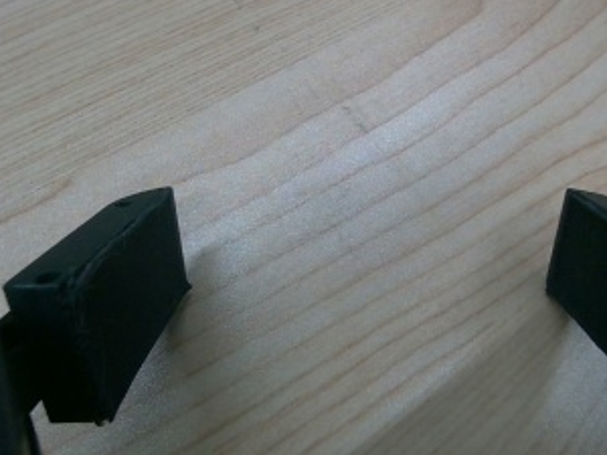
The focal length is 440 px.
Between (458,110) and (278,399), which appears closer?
(278,399)

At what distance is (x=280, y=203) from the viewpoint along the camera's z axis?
0.115 m

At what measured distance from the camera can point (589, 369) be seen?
96mm

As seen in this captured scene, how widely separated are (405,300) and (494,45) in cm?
8.7

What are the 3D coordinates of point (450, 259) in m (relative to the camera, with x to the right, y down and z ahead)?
(0.037, 0.008, 0.107)

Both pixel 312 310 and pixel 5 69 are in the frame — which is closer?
pixel 312 310

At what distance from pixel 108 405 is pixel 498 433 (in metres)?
0.078

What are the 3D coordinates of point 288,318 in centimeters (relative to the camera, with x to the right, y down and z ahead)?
(-0.3, 2.1, 10.4)

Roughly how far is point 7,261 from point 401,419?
100 millimetres

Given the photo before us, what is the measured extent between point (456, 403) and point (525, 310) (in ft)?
0.092

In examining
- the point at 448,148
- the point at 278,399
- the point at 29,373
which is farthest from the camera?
the point at 448,148

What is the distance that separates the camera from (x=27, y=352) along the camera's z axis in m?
0.066

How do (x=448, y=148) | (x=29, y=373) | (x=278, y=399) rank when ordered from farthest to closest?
(x=448, y=148)
(x=278, y=399)
(x=29, y=373)

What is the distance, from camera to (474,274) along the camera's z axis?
10.5 centimetres

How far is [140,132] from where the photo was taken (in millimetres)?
124

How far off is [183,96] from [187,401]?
82mm

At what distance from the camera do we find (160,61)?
0.134 metres

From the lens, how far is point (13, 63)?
13.5 cm

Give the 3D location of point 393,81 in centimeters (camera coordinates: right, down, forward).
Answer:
(2.7, -4.3, 12.8)

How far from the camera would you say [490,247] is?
0.353ft

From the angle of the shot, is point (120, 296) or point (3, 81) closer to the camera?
point (120, 296)

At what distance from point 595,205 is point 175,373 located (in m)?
0.094

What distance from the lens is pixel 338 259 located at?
10.8 cm
